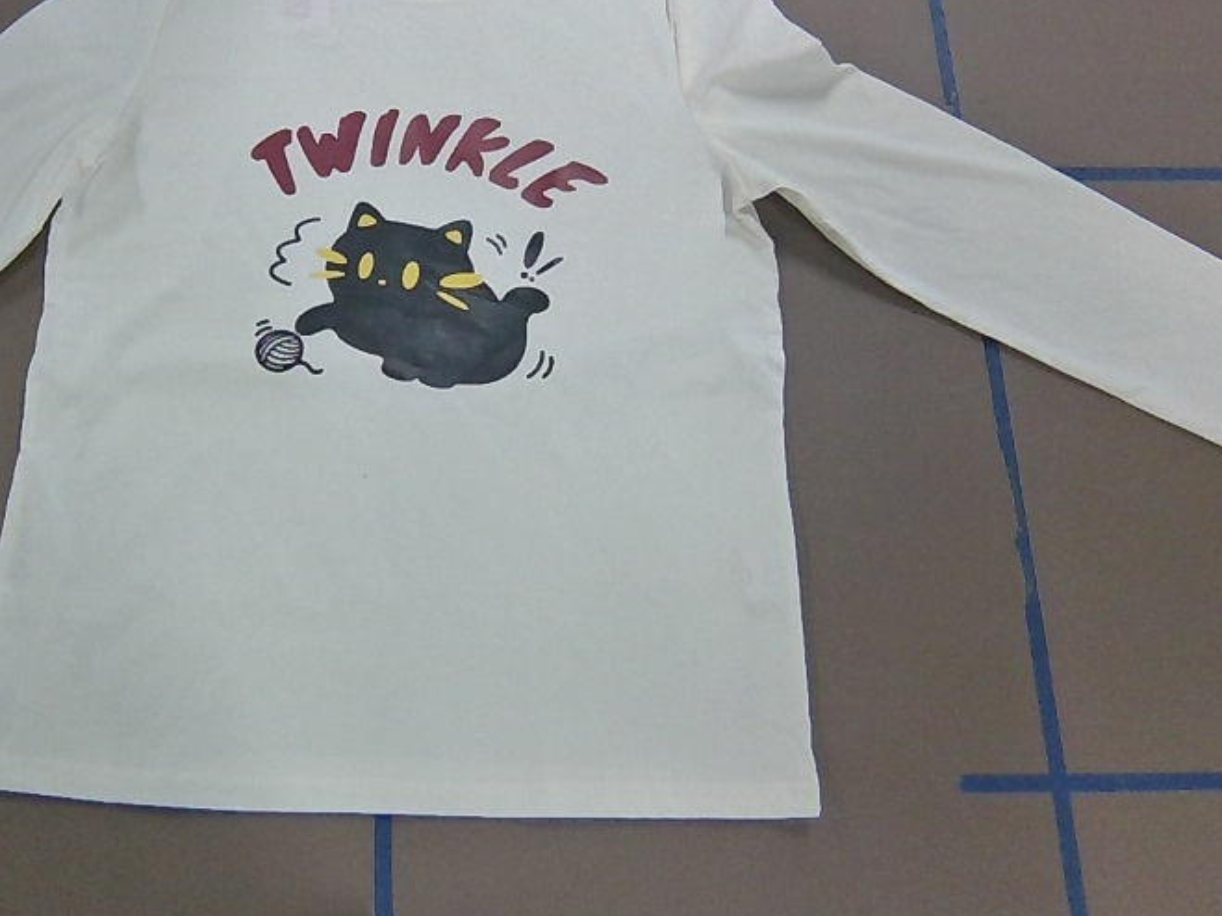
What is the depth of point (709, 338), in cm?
85.2
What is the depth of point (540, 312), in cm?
85.7
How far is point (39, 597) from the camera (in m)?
0.790
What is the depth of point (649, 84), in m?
0.925
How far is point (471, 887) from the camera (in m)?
0.738
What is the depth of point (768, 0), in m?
0.939
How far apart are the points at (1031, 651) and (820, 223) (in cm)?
30.0
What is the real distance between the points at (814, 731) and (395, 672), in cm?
25.0
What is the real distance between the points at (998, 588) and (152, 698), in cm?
51.9
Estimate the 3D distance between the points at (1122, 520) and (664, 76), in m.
0.418
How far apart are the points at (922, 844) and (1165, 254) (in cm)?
43.0
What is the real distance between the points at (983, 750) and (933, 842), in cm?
6.2
